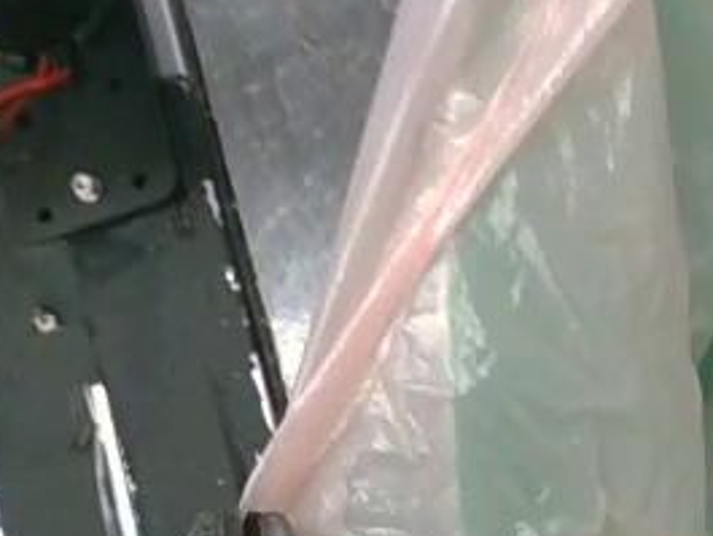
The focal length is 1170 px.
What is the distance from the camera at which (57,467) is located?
42.6 cm

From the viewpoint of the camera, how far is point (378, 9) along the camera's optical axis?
1.464 feet

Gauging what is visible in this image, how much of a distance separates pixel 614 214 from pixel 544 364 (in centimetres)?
2.2

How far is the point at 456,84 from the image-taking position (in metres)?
0.155

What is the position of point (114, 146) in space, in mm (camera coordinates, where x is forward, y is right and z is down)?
(444, -93, -45)

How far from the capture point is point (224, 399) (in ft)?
1.382

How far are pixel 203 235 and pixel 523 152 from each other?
29.4cm

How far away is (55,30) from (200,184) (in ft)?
0.255

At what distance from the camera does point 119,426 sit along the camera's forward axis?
426 millimetres

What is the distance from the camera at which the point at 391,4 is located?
44.5 centimetres

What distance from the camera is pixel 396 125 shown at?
15.5 centimetres

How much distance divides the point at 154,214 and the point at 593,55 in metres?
0.306

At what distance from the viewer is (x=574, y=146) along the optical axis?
15.7 cm

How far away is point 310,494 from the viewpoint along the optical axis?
0.460ft

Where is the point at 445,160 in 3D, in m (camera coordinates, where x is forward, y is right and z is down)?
(0.153, 0.011, -0.013)

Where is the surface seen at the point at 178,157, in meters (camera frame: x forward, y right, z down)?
(0.445, -0.068, -0.041)
